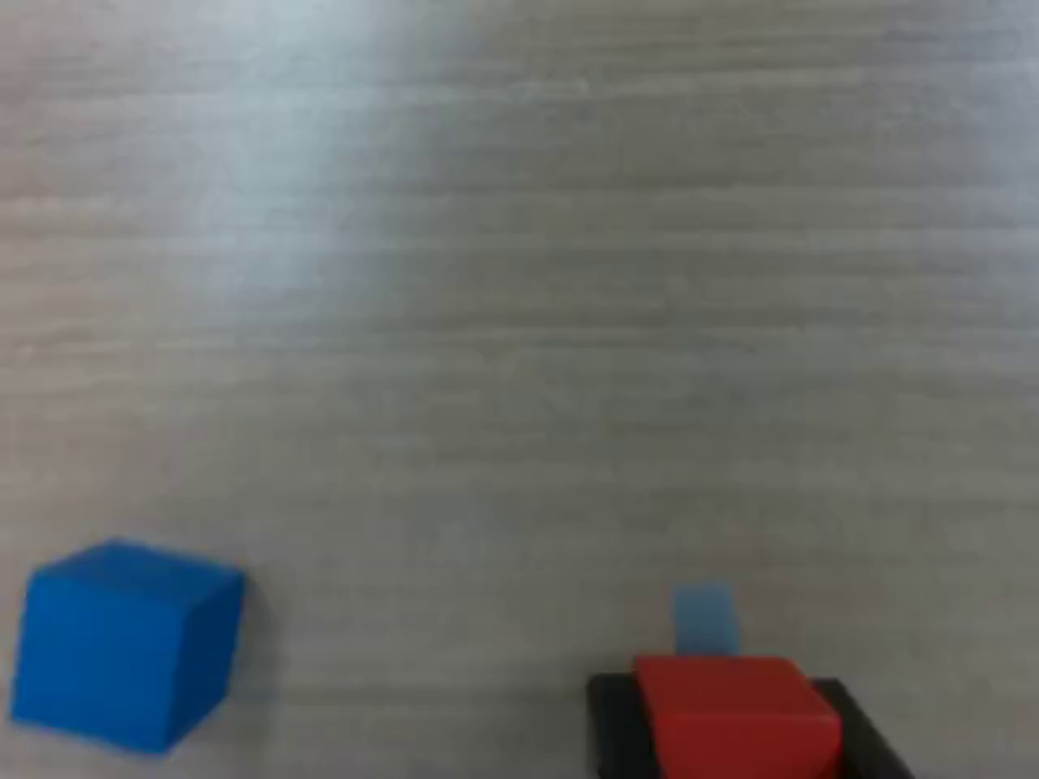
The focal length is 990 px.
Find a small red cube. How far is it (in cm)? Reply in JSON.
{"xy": [731, 718], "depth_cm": 13.5}
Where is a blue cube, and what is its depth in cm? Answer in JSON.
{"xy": [127, 624], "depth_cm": 15.2}
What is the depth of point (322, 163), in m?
0.170
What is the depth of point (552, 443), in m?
0.171
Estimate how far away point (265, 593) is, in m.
0.178
